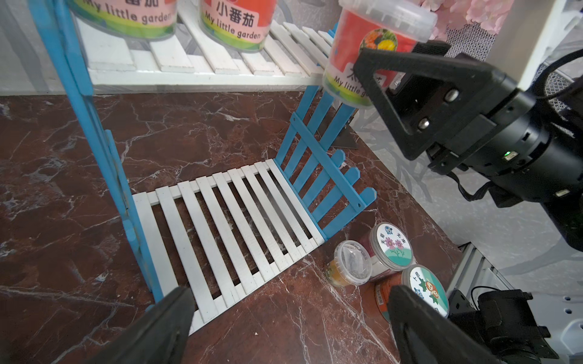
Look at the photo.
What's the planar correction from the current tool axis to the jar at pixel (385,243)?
17.5 centimetres to the right, 17.5 centimetres down

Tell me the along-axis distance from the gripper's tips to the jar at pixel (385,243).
around 22.2 centimetres

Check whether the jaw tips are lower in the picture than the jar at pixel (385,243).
yes

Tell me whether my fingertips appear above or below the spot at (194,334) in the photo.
above

